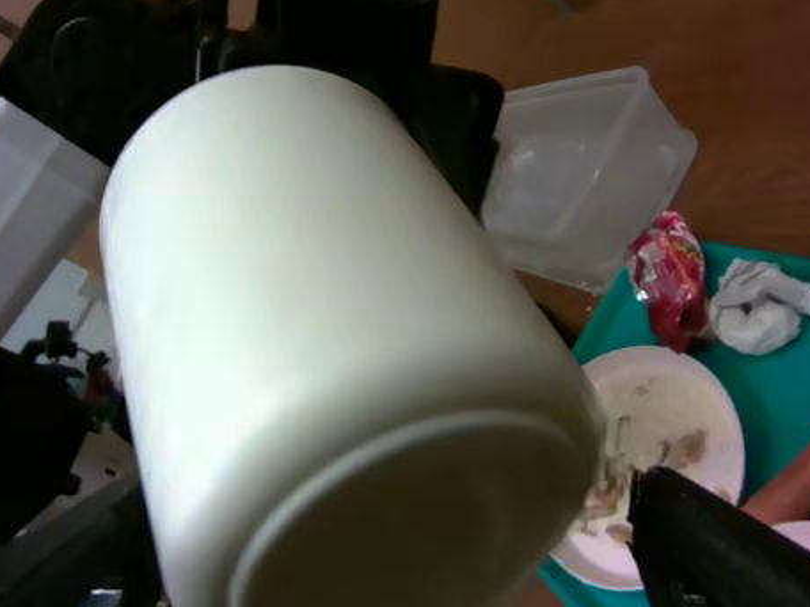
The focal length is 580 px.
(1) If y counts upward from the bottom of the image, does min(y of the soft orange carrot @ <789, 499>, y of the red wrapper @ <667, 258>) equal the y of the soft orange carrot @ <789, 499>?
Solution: yes
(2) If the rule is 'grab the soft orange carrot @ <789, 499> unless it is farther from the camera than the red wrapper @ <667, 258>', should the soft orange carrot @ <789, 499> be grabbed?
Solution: yes
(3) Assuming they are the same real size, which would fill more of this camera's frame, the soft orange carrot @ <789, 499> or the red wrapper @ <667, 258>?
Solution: the soft orange carrot
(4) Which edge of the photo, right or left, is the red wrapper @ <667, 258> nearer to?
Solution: right
